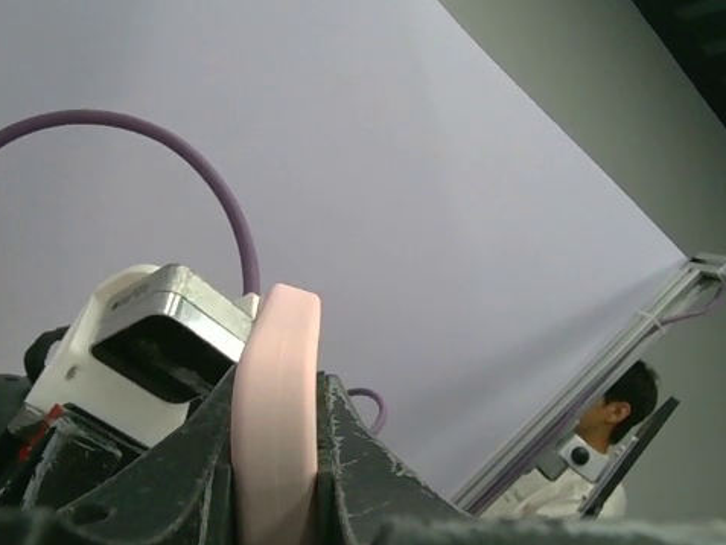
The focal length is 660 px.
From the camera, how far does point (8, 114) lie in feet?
2.408

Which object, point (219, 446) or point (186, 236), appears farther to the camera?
point (186, 236)

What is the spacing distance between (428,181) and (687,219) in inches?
77.44

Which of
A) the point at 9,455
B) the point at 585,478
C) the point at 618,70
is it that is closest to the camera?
the point at 9,455

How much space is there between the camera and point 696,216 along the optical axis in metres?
2.485

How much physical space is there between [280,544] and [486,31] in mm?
2312

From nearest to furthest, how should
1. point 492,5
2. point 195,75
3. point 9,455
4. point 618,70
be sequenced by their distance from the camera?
1. point 9,455
2. point 195,75
3. point 492,5
4. point 618,70

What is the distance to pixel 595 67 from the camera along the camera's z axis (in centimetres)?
232.7

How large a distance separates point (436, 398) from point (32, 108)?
61.4cm

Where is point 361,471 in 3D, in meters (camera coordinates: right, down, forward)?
(0.000, 0.026, 0.087)

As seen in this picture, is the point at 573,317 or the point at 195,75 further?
the point at 573,317

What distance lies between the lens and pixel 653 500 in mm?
2549

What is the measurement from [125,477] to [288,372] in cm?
3.0

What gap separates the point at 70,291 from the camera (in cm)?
76.6

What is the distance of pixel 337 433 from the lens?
0.332 ft

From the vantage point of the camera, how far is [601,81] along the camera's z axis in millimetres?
2339

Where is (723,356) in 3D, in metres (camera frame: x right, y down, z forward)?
(1.385, 0.326, 2.597)

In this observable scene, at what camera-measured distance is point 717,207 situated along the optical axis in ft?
8.232

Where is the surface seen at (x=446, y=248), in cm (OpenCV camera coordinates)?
(10.7, -3.1, 86.0)

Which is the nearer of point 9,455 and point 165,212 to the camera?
point 9,455

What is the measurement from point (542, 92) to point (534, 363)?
5.301 feet

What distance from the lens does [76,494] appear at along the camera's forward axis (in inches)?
7.52

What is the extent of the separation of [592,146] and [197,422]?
7.983ft
